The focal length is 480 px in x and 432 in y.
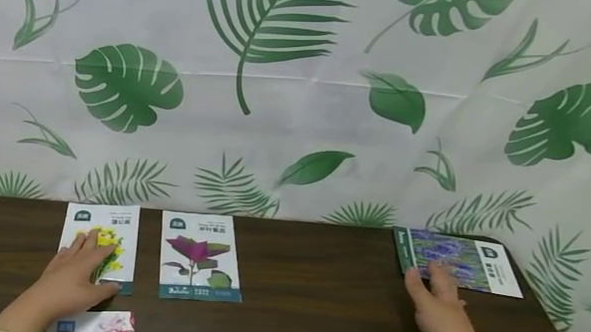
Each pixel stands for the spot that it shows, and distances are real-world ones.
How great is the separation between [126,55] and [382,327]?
529 millimetres

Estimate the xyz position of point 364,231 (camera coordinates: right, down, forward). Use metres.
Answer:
(0.110, 0.124, 0.858)

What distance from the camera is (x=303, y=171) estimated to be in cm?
77.2

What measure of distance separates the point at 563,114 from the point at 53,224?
73.5 centimetres

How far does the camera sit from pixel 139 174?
2.361 ft

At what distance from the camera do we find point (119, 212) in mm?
715

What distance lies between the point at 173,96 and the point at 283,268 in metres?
0.33

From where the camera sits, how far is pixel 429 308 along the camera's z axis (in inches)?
25.18

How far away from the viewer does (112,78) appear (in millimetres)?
607

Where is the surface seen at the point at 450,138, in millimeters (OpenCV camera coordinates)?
(207, -40, 760)

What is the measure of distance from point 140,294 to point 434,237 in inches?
20.06

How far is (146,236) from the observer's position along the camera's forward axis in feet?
2.30

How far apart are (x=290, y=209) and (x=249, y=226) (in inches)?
2.99

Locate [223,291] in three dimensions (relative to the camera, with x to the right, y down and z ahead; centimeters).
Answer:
(-9.7, 19.7, 66.4)

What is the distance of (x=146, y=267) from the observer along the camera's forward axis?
65.4cm

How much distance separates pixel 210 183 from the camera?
0.75 meters

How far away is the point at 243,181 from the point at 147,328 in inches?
11.66

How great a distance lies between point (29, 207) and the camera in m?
0.70
